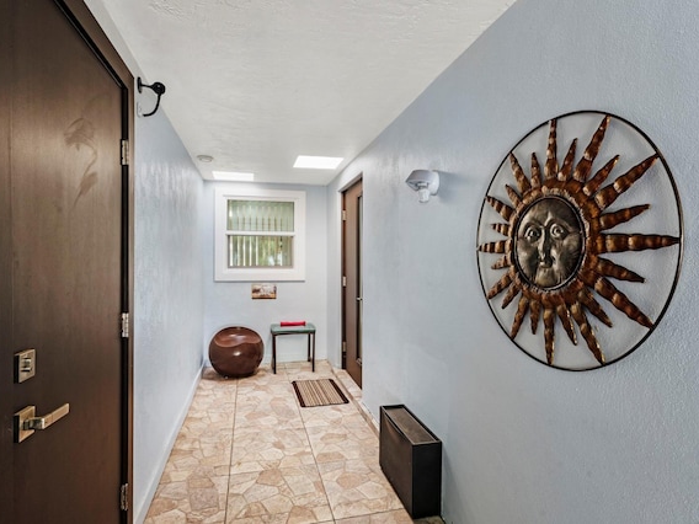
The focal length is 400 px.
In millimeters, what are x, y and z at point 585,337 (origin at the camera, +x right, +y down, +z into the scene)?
(718, 231, 1225)

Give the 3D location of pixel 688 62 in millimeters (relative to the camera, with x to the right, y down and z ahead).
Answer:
(808, -477, 963)

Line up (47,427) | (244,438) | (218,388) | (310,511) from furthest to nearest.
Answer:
(218,388)
(244,438)
(310,511)
(47,427)

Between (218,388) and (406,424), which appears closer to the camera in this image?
(406,424)

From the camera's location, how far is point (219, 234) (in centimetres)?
495

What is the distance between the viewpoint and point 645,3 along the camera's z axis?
1.06 metres

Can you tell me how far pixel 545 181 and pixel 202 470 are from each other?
2.58 m

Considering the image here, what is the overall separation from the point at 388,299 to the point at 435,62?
1.59 m

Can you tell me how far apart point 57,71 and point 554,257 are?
1702mm

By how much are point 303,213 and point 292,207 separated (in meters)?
0.19

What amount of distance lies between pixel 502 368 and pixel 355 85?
167 cm

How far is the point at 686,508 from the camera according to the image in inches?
38.3

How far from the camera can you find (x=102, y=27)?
1513 mm

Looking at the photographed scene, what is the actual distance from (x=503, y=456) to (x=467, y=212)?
1068 millimetres

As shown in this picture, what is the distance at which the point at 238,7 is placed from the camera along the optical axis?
1544mm

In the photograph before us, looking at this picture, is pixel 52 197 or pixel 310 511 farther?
pixel 310 511

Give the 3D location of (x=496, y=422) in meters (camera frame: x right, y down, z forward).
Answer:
(0.61, 0.67, 1.67)

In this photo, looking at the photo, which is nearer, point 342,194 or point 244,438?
point 244,438

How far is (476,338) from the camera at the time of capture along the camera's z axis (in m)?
1.80

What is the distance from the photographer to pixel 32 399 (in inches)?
43.7

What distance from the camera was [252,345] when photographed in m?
4.38

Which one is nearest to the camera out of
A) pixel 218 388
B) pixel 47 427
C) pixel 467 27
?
pixel 47 427

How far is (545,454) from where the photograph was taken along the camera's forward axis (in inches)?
55.4
